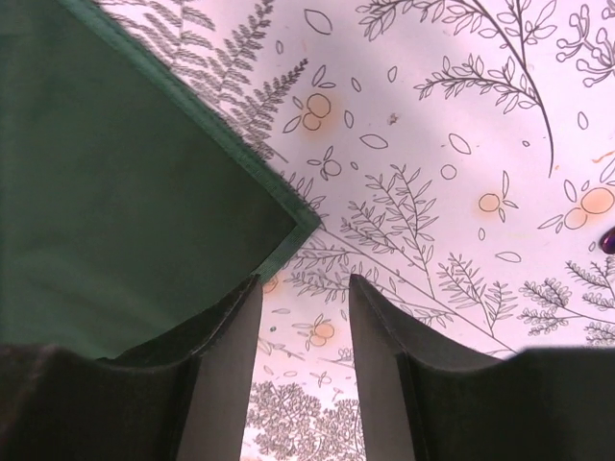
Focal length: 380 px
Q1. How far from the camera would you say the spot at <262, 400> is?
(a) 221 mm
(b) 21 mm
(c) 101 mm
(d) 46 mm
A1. a

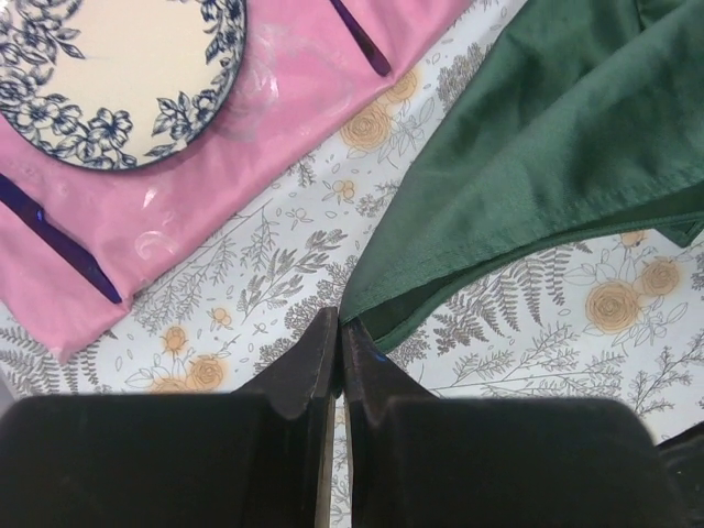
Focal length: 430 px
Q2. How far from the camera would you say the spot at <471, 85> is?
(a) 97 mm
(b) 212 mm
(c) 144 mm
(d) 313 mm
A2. d

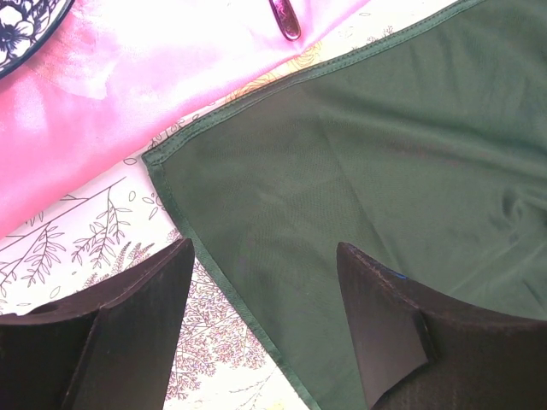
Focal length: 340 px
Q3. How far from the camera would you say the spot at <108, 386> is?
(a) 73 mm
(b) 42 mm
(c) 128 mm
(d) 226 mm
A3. a

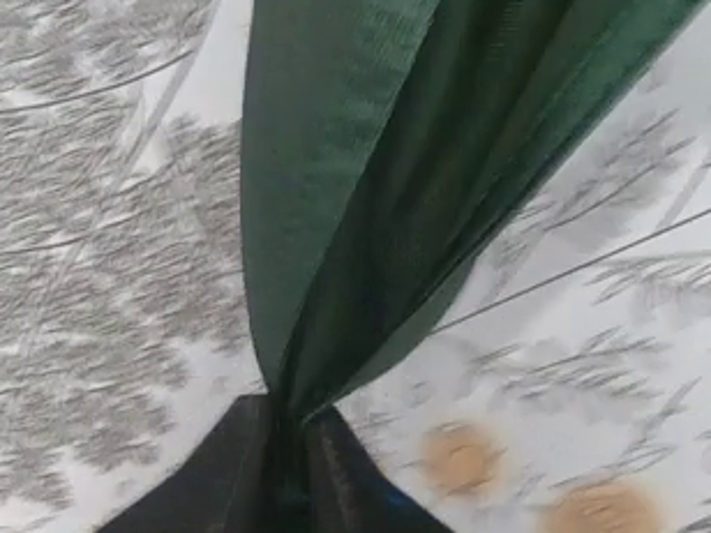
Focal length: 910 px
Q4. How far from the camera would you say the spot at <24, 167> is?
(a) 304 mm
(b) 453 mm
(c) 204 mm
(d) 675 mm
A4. c

